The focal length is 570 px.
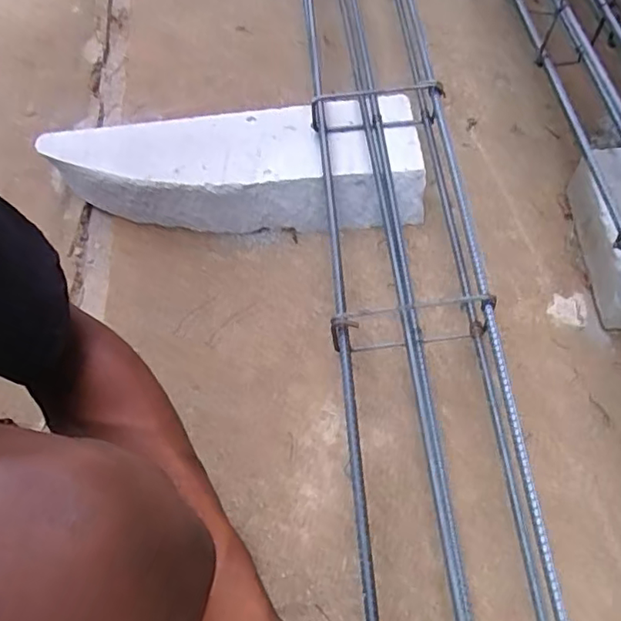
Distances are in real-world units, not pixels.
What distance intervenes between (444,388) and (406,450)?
0.083 m

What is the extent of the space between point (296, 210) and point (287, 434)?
27.5cm

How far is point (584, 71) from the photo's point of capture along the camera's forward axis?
69.4 cm

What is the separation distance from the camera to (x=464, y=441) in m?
0.600

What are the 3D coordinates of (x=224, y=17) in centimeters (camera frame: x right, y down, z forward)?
(-15.1, -51.5, 100.8)

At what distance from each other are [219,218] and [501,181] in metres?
0.381

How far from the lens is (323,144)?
0.702m

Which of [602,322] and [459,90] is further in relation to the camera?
[459,90]

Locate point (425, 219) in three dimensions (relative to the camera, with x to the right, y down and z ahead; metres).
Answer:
(0.149, -0.118, 0.742)

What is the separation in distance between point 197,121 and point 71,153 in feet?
0.547

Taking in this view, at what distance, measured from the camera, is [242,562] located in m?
0.331

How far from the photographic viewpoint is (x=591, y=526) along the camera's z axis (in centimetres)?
54.8

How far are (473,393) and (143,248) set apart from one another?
0.455m

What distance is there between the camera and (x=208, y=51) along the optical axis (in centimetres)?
96.5

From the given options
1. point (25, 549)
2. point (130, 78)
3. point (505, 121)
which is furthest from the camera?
point (130, 78)

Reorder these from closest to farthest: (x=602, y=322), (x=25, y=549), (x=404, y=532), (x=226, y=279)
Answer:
1. (x=25, y=549)
2. (x=404, y=532)
3. (x=602, y=322)
4. (x=226, y=279)

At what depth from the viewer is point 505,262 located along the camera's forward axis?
2.248ft

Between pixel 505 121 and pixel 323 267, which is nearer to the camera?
pixel 323 267

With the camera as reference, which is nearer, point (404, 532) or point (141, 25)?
point (404, 532)

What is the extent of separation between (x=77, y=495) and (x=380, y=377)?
19.57 inches

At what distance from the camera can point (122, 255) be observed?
759mm

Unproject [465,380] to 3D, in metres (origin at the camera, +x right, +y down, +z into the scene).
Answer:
(0.169, 0.077, 0.623)

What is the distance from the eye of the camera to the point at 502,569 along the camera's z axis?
540 millimetres
